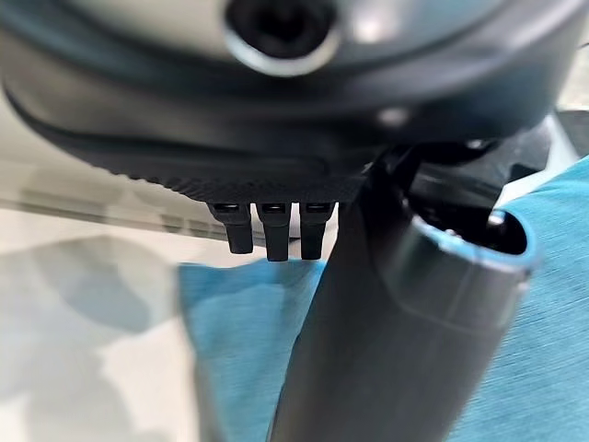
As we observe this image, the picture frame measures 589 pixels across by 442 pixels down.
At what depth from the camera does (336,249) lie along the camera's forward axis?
75mm

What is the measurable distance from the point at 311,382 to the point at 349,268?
0.132ft

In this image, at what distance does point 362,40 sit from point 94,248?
0.218m

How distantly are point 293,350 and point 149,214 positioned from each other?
18.6 centimetres

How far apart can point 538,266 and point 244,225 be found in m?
0.171

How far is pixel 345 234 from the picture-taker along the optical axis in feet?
0.232

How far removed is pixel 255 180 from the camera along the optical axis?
0.229ft

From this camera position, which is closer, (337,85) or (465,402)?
(337,85)

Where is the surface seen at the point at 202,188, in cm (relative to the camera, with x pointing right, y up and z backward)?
(-3.1, 1.2, -8.1)

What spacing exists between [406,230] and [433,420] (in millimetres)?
50

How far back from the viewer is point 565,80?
0.166ft

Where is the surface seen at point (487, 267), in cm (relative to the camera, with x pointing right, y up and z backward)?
(3.3, -0.7, -5.2)

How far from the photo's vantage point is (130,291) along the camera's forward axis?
19.6 centimetres

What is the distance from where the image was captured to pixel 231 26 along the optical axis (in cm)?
4.0

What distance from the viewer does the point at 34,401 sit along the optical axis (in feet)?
0.459

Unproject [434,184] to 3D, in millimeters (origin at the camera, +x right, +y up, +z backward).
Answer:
(28, 10, -61)

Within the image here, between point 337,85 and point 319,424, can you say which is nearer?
point 337,85

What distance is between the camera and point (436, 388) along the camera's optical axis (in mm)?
65

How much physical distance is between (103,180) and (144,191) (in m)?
0.028

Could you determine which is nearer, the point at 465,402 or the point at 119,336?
the point at 465,402

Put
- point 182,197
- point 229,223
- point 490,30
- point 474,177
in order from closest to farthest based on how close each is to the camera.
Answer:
point 490,30
point 474,177
point 229,223
point 182,197

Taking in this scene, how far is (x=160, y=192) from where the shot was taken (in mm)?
239

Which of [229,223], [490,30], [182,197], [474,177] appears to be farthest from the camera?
[182,197]
